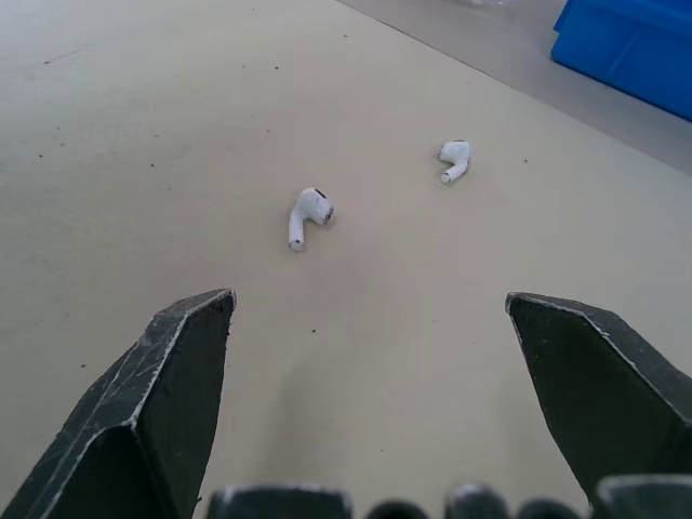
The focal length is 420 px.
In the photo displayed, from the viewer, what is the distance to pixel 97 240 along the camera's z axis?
160mm

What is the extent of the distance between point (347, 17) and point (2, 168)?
0.252 m

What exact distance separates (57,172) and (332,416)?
154 mm

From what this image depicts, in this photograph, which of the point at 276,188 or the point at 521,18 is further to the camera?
the point at 521,18

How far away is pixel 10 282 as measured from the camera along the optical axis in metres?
0.143

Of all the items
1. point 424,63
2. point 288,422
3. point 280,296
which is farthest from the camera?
point 424,63

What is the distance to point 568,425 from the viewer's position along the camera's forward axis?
8.1cm

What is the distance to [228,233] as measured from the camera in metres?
0.172

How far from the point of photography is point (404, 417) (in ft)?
0.433

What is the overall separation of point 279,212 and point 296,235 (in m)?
0.016

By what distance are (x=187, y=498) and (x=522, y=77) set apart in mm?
336

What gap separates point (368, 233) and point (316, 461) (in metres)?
0.096

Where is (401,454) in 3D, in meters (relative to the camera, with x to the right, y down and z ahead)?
(0.016, 0.057, 0.125)

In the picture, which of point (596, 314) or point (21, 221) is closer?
point (596, 314)

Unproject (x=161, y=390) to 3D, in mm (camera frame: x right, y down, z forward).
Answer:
(-28, 19, 63)

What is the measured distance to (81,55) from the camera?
0.769 feet

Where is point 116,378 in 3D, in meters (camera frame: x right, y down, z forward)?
(-0.035, 0.018, 0.063)

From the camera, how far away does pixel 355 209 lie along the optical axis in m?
0.192

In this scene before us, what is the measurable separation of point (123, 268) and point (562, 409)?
14.6 cm

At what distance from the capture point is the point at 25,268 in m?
0.148

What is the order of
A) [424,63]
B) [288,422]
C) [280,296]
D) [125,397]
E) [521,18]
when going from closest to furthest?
1. [125,397]
2. [288,422]
3. [280,296]
4. [424,63]
5. [521,18]

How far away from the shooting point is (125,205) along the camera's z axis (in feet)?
0.567

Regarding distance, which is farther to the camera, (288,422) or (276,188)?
(276,188)
